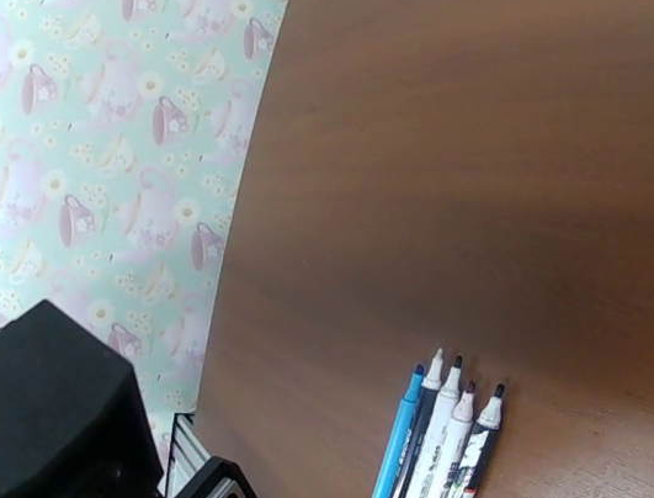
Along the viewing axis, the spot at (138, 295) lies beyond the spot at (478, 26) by 33 centimeters.
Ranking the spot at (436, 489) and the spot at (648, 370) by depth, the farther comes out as the spot at (436, 489).
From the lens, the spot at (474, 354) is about 32 centimeters away.
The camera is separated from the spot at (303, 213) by 53 centimeters.
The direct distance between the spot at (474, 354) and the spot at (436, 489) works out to 9 centimeters.
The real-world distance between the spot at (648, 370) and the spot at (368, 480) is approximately 23 centimeters.
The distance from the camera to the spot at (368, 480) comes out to 37 centimeters.
